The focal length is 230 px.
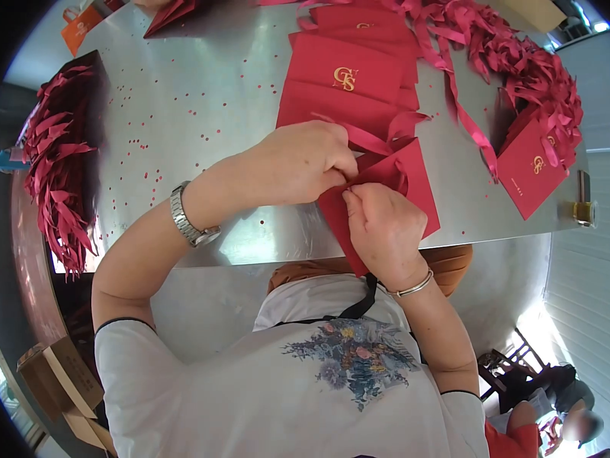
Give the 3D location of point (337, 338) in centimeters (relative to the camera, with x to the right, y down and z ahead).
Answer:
(4.0, 13.7, 26.8)

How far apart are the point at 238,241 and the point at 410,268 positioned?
0.216m

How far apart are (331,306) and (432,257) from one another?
0.272 meters

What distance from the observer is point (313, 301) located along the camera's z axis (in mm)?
363

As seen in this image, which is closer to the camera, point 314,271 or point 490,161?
point 490,161

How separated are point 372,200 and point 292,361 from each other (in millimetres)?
176

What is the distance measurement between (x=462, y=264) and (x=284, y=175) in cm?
52.8

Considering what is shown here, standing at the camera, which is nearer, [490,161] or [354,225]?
[354,225]

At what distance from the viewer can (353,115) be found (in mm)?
251

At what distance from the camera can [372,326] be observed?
1.007 feet

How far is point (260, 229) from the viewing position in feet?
0.974

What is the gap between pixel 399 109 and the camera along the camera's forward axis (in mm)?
248

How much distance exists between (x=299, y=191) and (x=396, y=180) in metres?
0.136

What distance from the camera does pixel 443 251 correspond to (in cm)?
46.9

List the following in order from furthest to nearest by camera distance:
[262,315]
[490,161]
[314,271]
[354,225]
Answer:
[314,271], [262,315], [490,161], [354,225]

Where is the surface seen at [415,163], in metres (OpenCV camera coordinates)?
(0.126, -0.078, 0.241)

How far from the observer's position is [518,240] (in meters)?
0.940

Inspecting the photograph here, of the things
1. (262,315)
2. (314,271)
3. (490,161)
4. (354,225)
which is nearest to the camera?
(354,225)

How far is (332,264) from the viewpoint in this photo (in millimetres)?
441

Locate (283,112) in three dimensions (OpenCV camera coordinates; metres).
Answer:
(-0.028, -0.142, 0.259)

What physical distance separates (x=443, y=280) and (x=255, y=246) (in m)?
0.435

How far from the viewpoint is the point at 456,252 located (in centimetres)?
48.0
